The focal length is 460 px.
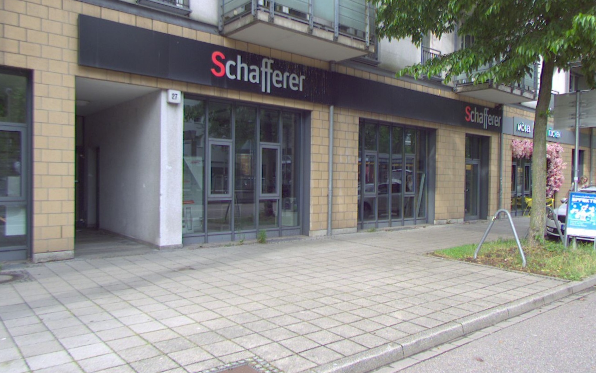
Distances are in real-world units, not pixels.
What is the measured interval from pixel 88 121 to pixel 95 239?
398 cm

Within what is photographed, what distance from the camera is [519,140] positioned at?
17634 millimetres

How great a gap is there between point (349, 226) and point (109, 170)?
6.10 metres

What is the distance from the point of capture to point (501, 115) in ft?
54.4

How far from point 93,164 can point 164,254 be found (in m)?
5.70

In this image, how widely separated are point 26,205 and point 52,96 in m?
1.81

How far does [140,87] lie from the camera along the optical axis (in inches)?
344

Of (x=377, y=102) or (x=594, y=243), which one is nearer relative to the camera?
(x=594, y=243)

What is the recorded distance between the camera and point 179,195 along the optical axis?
356 inches

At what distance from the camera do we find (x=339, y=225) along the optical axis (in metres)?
11.7

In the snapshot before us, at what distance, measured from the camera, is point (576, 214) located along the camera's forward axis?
944cm

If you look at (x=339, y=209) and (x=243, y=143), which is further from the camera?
(x=243, y=143)

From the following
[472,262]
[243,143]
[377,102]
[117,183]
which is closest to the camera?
[472,262]

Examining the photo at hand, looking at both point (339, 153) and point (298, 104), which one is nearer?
point (298, 104)

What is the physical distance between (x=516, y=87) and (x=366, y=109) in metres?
6.05

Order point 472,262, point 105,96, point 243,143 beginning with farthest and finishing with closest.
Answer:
1. point 243,143
2. point 105,96
3. point 472,262

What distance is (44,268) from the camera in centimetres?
691

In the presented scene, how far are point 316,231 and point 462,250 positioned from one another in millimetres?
3475

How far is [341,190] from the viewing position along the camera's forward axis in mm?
11745

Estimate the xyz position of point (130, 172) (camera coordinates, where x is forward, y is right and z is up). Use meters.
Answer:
(10.02, -3.62, 0.28)

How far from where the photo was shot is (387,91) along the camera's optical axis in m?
12.5

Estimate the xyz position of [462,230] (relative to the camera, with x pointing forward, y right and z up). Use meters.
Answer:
(12.89, 4.65, -1.20)

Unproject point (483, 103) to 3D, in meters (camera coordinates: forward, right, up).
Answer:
(16.10, 6.56, 2.82)
